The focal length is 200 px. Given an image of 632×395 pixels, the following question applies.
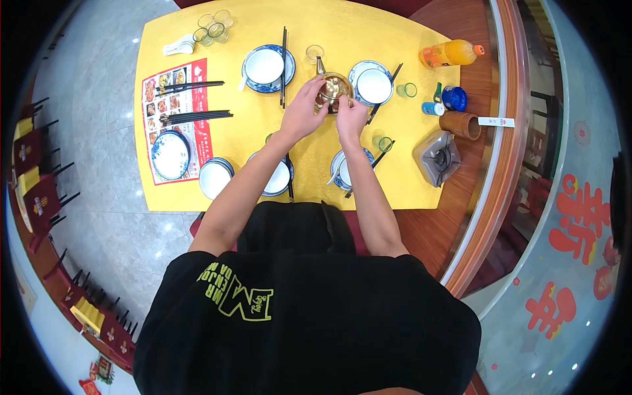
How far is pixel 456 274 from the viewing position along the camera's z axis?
0.69 meters

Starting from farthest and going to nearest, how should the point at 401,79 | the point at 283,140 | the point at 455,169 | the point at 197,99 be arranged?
1. the point at 455,169
2. the point at 401,79
3. the point at 197,99
4. the point at 283,140

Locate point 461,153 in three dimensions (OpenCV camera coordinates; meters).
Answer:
(0.625, -0.214, 0.694)

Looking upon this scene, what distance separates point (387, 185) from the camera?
74.0 centimetres

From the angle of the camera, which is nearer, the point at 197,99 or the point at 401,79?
the point at 197,99

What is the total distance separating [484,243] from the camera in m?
0.59

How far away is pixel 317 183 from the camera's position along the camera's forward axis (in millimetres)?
700

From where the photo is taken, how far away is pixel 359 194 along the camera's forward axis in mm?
439

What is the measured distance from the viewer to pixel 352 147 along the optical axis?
0.42m

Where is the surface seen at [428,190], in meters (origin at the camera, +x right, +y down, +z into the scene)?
(0.497, -0.057, 0.803)

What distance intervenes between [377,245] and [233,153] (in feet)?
1.68

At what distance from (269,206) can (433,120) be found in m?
0.69

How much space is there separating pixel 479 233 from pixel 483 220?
0.182ft

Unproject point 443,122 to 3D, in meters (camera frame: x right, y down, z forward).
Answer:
(0.498, -0.317, 0.640)

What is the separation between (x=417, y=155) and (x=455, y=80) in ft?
1.34

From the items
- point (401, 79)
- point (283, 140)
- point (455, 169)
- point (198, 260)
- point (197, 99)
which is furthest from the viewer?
point (455, 169)

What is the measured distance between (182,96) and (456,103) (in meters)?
1.03

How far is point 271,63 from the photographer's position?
1.535ft

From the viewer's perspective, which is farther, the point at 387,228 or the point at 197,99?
the point at 197,99

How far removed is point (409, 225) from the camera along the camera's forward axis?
43.08 inches

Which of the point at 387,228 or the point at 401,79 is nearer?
the point at 387,228

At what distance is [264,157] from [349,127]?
191 millimetres

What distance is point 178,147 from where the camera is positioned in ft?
1.76
